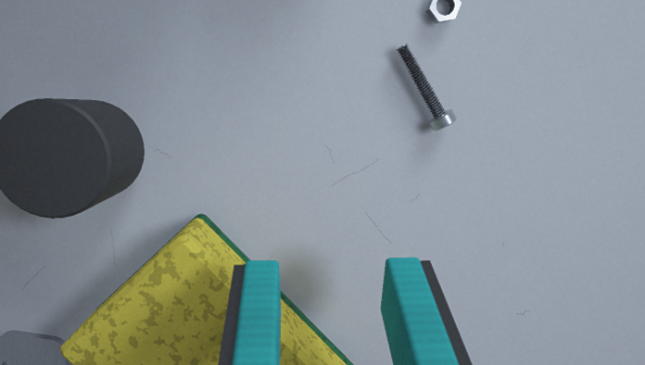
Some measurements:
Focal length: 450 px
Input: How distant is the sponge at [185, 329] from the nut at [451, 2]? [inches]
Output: 5.6
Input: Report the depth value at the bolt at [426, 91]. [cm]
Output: 16.1
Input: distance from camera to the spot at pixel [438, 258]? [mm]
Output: 179
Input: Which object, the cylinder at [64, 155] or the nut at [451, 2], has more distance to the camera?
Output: nut
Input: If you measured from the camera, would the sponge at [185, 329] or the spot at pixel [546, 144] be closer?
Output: sponge at [185, 329]
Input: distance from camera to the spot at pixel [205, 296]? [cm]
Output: 14.1
